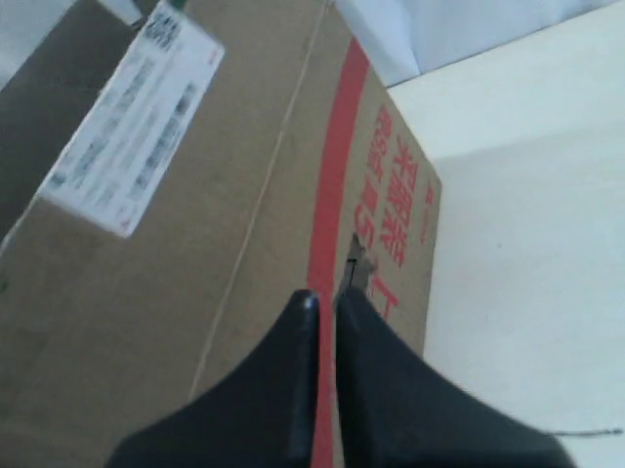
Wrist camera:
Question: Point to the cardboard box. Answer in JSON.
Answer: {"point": [196, 245]}

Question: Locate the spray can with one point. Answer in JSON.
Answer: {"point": null}

